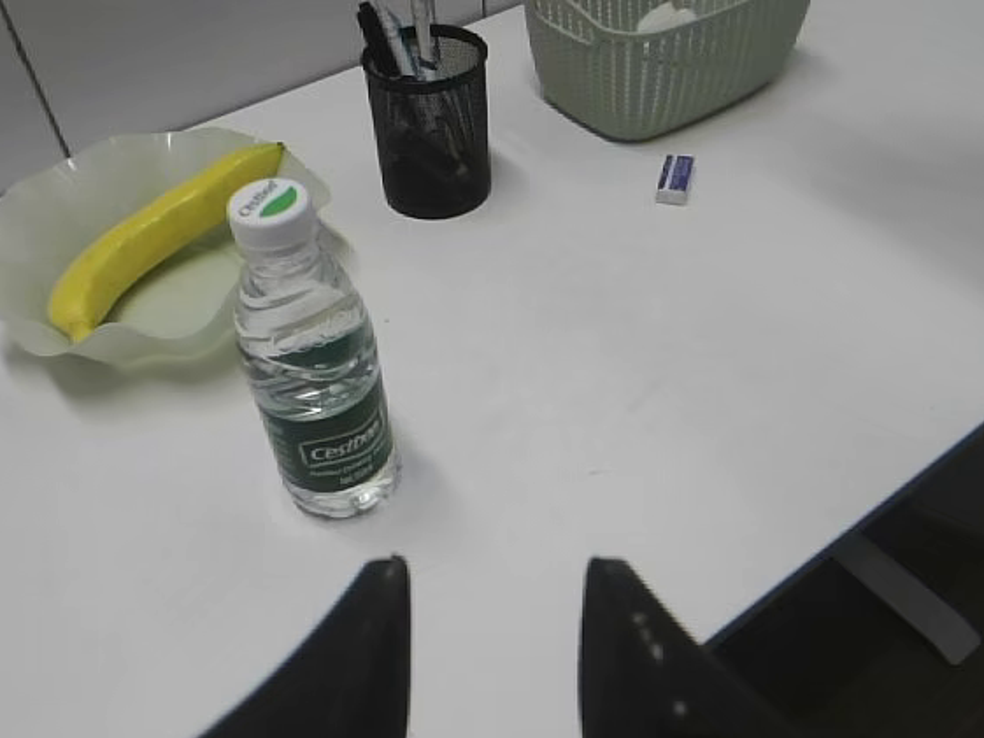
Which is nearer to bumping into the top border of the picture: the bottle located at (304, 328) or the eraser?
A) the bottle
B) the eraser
B) the eraser
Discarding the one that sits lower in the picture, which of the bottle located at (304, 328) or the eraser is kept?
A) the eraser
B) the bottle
A) the eraser
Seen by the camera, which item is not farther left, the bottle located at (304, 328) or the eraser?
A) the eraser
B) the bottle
A) the eraser
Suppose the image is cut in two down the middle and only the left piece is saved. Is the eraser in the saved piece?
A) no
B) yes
A) no
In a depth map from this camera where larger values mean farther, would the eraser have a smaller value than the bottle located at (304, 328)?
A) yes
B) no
B) no
